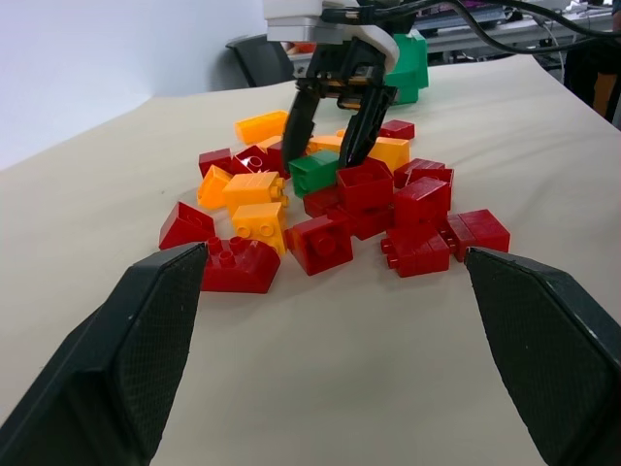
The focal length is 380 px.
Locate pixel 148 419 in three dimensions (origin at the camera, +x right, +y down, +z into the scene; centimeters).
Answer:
(-2.8, 3.3, 6.7)

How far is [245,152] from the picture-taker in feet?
1.162

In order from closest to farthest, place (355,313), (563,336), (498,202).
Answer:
1. (563,336)
2. (355,313)
3. (498,202)

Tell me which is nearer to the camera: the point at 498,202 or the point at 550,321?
the point at 550,321

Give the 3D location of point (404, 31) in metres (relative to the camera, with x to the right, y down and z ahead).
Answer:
(0.069, -0.150, 0.281)

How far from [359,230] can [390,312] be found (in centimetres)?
7.0

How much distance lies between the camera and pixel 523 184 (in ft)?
0.938

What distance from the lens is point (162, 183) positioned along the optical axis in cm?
40.2

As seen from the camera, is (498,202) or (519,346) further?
(498,202)

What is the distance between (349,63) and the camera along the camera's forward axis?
271mm

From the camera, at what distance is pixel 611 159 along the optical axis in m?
0.305

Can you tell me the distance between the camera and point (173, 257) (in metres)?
0.082

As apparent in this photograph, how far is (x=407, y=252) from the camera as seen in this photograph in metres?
0.211

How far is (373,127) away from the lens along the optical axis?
287mm

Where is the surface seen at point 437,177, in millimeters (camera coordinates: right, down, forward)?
(88, -40, 267)

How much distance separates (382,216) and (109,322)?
0.678 feet

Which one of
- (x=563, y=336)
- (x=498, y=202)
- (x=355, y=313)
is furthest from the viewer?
(x=498, y=202)

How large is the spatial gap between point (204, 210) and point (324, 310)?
0.168m

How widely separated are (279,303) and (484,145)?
26.4 centimetres

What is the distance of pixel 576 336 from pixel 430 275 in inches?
6.00

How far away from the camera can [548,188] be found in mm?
275

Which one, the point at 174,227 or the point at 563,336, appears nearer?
the point at 563,336

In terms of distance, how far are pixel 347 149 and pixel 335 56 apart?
67 millimetres
